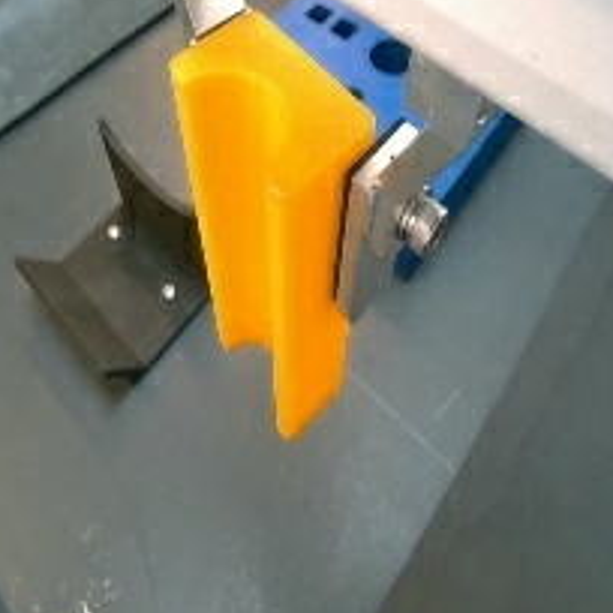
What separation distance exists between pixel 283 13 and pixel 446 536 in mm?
392

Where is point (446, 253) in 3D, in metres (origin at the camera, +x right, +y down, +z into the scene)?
(0.117, -0.033, 0.405)

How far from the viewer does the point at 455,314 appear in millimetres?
379

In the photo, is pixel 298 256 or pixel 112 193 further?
pixel 112 193

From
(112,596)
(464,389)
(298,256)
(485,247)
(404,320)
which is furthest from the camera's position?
(485,247)

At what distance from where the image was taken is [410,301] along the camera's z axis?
38.3cm

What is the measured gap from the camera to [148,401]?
1.120ft

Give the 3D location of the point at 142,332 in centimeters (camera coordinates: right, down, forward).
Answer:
(-12.9, 1.5, 35.9)

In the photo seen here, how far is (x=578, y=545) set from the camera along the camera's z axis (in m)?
0.232

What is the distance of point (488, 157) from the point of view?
432 mm

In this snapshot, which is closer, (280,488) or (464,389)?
(280,488)

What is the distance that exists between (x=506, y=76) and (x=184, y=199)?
1.273ft

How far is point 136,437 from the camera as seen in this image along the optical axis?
329 millimetres

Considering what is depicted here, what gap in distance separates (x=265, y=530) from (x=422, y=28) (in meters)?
0.271

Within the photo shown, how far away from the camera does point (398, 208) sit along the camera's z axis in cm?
10.9

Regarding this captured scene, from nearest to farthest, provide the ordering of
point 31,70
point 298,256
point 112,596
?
point 298,256, point 112,596, point 31,70

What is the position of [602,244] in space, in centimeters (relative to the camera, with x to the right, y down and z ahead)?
(23.2, -3.6, 38.4)

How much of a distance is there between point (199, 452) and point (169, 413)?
3.4 cm

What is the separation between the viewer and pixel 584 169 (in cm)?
45.0

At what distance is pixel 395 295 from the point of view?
1.265 feet

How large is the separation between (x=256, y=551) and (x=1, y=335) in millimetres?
249

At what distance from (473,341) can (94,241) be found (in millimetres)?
320
